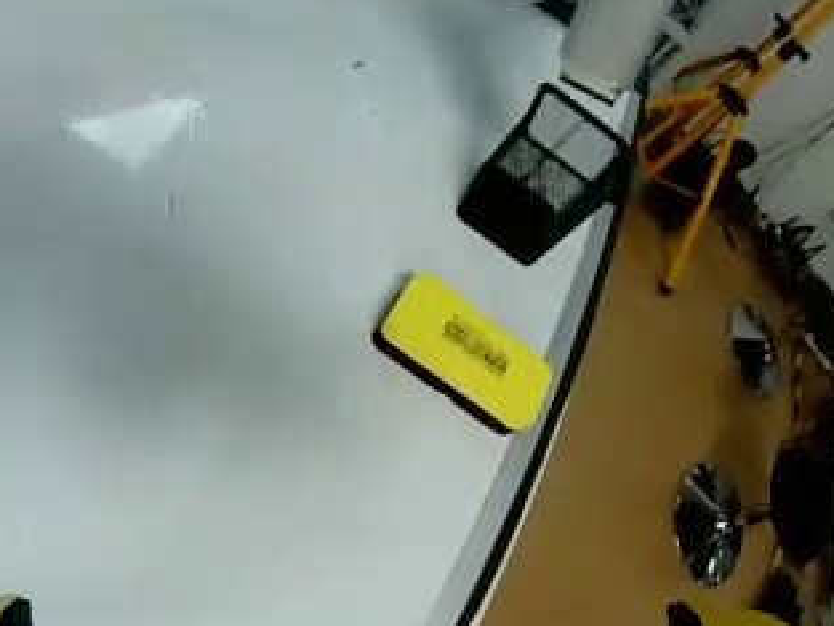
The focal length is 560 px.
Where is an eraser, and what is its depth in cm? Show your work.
Pixel: (467, 352)
Opposite edges: (393, 301), (542, 408)
Size in the image = √((542 - 393)² + (408 - 301)²) = 183 px
Physical size ≈ 11.3 cm
Distance from the camera = focal length · physical size / size in the image = 560 · 11.3 / 183 = 34.6 cm
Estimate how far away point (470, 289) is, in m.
0.377
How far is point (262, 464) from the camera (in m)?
0.293
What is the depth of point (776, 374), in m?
1.769
